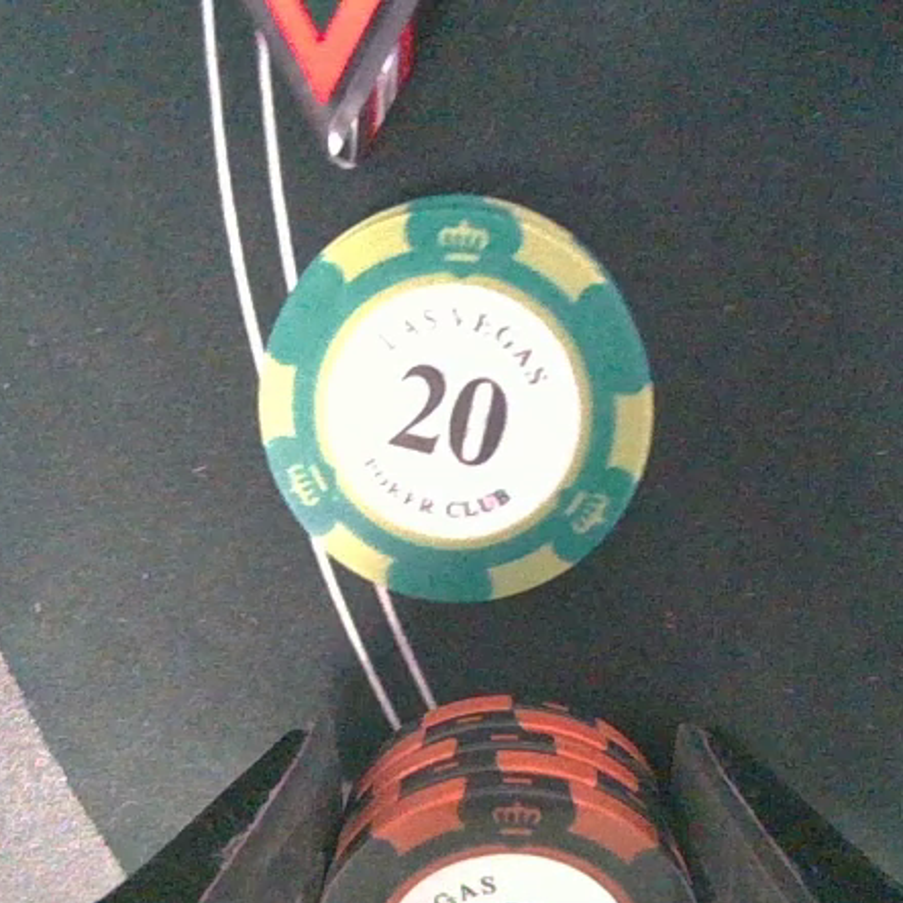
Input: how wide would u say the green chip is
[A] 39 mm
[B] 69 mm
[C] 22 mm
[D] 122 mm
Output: A
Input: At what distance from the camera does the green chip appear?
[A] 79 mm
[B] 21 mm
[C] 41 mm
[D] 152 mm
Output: A
